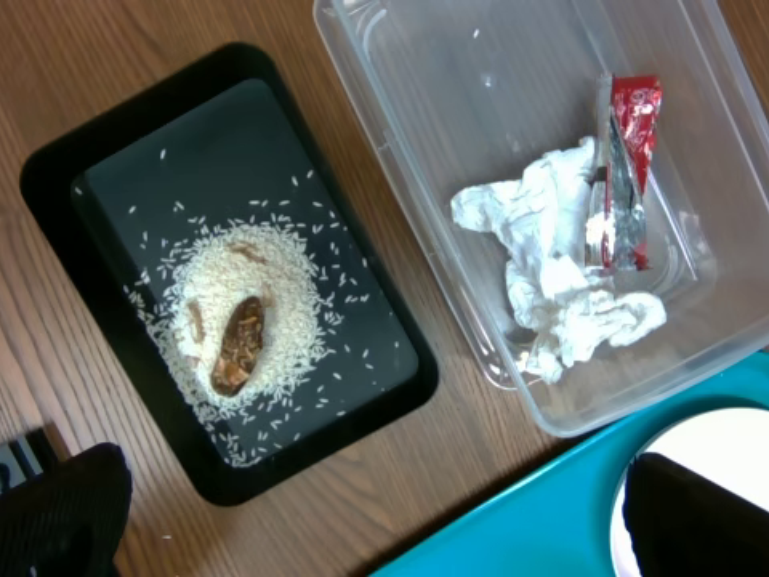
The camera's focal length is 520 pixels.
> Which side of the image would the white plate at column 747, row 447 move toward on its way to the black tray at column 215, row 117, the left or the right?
left
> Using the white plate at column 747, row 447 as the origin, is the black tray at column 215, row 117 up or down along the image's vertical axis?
up
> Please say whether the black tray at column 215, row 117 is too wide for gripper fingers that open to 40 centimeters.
no
